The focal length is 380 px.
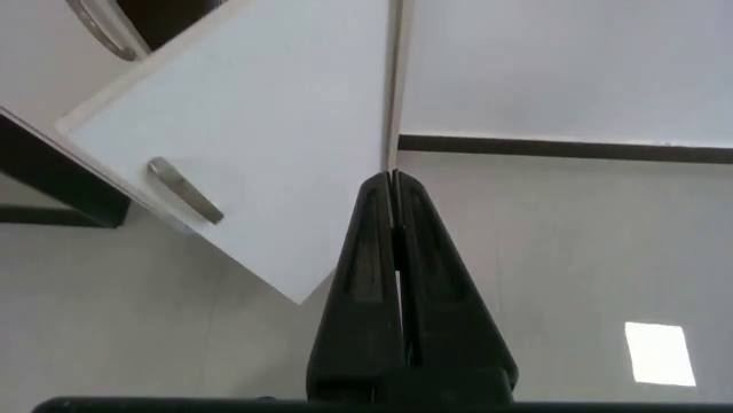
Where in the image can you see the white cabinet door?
[275, 126]

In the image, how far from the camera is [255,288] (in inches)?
32.92
